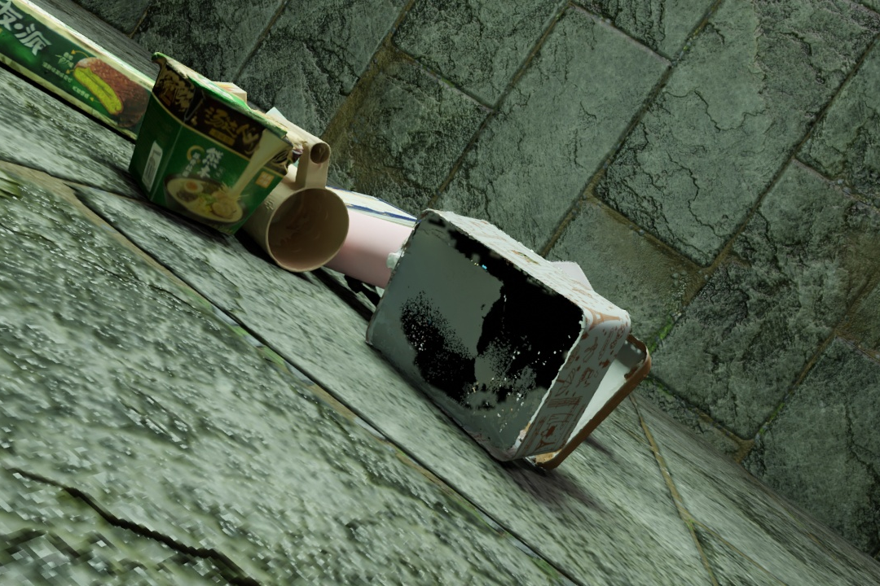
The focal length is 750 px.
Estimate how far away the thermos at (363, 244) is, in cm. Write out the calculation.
Edges: (380, 218), (355, 279)
True span across the line of sight ~ 6.4 cm
Span in the image = sqrt((380 - 355)**2 + (279 - 218)**2) = 66 px
Depth = focal length * true span / span in the image = 750 * 6.4 / 66 = 72.7 cm
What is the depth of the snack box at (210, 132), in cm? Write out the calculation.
Edges: (148, 97), (284, 176)
True span across the line of sight ~ 13.2 cm
Span in the image = sqrt((284 - 148)**2 + (176 - 97)**2) = 157 px
Depth = focal length * true span / span in the image = 750 * 13.2 / 157 = 63.1 cm
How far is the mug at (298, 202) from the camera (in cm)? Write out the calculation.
Edges: (315, 136), (287, 270)
True span across the line of sight ~ 12.8 cm
Span in the image = sqrt((315 - 287)**2 + (270 - 136)**2) = 137 px
Depth = focal length * true span / span in the image = 750 * 12.8 / 137 = 70.1 cm
